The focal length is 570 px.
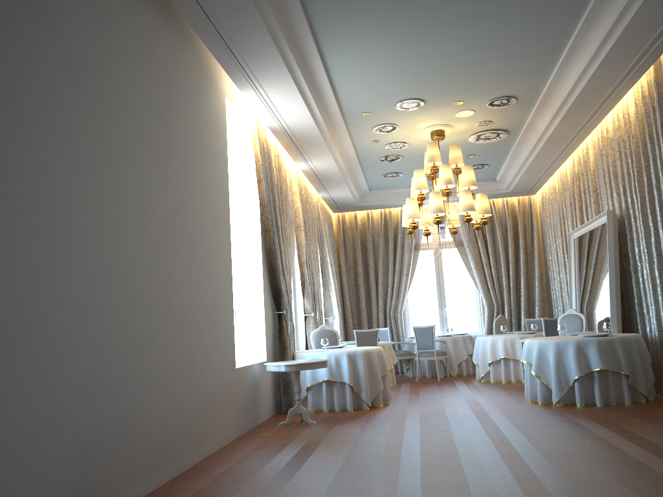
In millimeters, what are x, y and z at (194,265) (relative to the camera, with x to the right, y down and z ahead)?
(-1339, 161, 5613)

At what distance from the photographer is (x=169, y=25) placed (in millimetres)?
5475

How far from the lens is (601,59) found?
673 centimetres

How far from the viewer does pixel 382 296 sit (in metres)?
14.1

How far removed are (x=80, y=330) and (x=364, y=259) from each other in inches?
441

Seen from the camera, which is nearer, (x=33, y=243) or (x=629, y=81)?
(x=33, y=243)

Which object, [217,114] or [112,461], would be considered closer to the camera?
[112,461]

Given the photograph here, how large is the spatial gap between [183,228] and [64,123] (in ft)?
6.23

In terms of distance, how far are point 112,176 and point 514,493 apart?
3.55 metres

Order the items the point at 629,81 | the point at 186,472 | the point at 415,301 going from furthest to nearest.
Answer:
the point at 415,301
the point at 629,81
the point at 186,472

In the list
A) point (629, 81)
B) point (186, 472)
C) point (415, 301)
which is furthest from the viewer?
point (415, 301)

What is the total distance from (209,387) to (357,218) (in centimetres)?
925

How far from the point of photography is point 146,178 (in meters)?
4.73

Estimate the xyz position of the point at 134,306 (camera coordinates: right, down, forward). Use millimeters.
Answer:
(-1494, 439, 4351)

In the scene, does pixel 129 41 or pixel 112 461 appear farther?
pixel 129 41

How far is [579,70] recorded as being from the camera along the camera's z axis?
23.6 feet

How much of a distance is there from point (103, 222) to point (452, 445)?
364cm

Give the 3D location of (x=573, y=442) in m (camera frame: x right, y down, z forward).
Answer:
(2.18, 1.75, 5.17)

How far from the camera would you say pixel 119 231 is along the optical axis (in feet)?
13.8

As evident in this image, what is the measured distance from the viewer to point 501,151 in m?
11.0

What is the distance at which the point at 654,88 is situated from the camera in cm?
715

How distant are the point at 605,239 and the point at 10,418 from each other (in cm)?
830

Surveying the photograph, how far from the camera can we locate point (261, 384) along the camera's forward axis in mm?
7588
